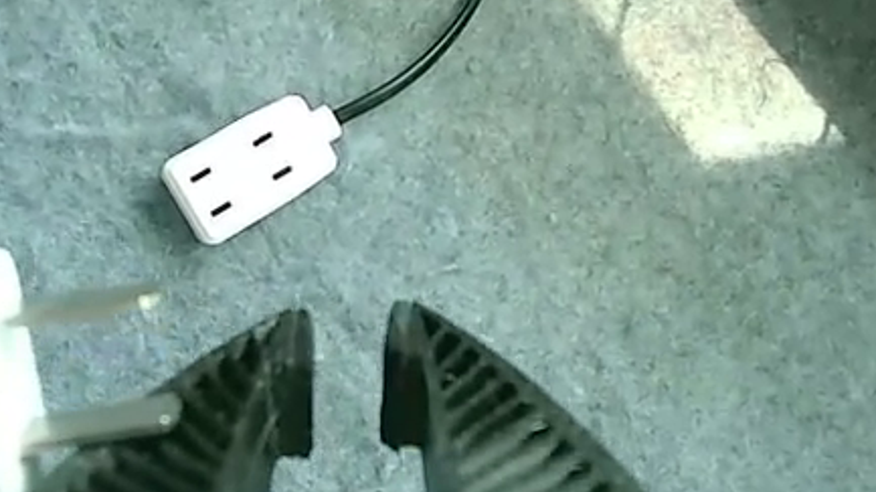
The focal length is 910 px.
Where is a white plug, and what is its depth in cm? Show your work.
Pixel: (272, 154)
Endpoints: (180, 209), (335, 118)
Span in the image = √((335 - 180)² + (209 - 118)²) = 180 px
Physical span ≈ 5.7 cm
Distance from the camera = focal length · physical span / span in the image = 910 · 5.7 / 180 = 28.8 cm
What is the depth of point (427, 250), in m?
0.308
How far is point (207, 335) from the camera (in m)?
0.288
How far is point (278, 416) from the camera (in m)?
0.112
